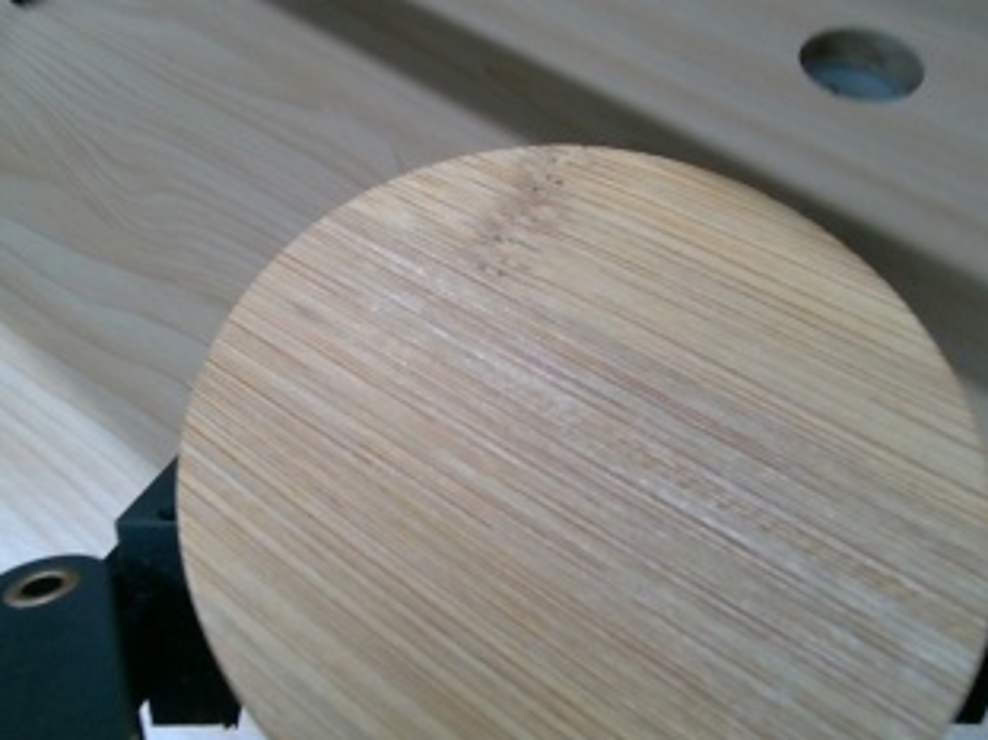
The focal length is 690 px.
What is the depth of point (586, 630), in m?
0.060
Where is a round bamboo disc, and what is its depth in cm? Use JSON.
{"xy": [592, 462], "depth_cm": 6.7}
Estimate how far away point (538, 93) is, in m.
0.354
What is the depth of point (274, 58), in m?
0.376
